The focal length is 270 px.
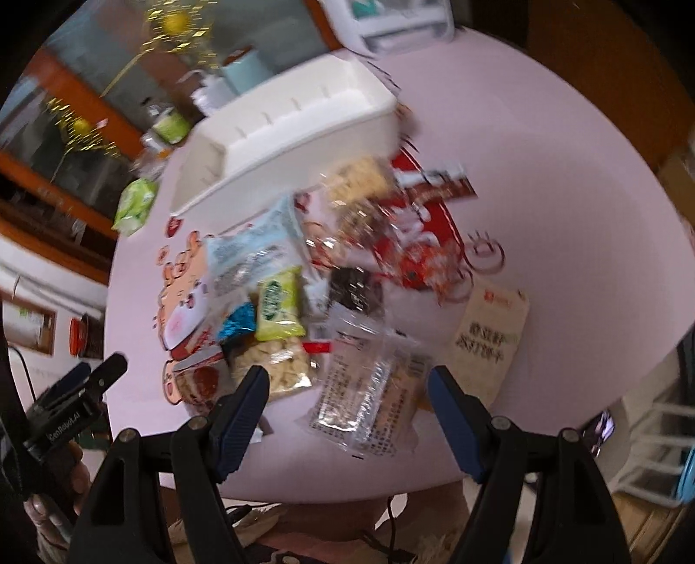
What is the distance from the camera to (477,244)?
0.780 feet

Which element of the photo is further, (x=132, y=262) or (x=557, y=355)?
(x=132, y=262)

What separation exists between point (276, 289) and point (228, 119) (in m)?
0.370

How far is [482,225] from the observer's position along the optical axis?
0.241 meters

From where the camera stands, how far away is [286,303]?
0.235m

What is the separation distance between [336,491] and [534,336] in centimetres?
23.8

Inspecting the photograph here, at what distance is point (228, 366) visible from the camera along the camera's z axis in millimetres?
251

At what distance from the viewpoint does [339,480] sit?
213 millimetres

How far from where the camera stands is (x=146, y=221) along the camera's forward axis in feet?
1.548

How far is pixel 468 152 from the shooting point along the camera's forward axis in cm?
27.0

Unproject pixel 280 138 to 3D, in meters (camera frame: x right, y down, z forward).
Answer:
(-0.114, -0.271, 0.380)

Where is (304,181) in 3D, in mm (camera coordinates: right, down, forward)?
(-53, -143, 300)

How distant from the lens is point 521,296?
19.9cm

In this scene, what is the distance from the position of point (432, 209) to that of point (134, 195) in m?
0.668

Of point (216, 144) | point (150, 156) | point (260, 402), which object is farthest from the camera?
point (150, 156)

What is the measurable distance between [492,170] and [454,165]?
4.8 cm

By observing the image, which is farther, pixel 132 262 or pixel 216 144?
pixel 132 262
